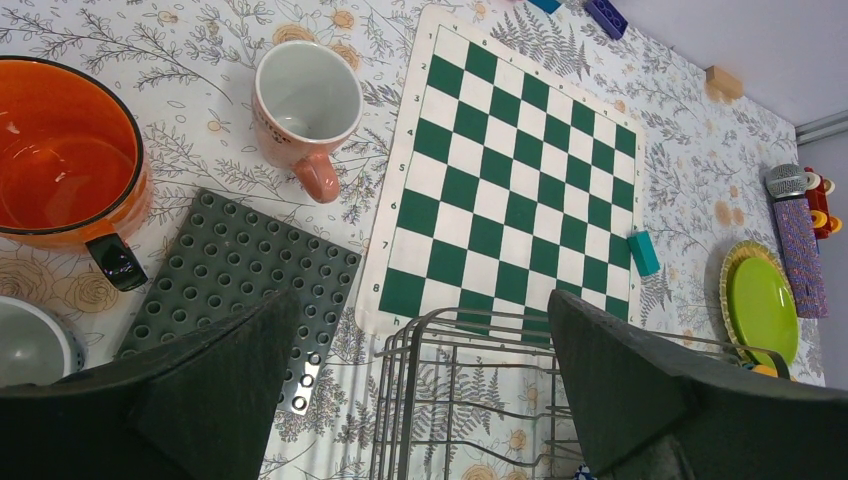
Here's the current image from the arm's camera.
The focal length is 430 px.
Operator: If this photo were rotated 90 degrees clockwise, would the orange cup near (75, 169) be below or above the pink mug?
[A] above [B] below
Robot: A
Operator: If the small teal block near (640, 240) were moved to the other side of the orange cup, which way would it travel in the picture, right or left?
[A] right [B] left
Robot: B
Operator: If an ultrasonic sensor beside the lens pinged both, which echo would return first: the pink mug or the small teal block near (640, 240)?
[A] the pink mug [B] the small teal block
Robot: A
Operator: After turning the image 90 degrees clockwise, is the pink mug below or above the small teal block near (640, 240)?
[A] above [B] below
Robot: A
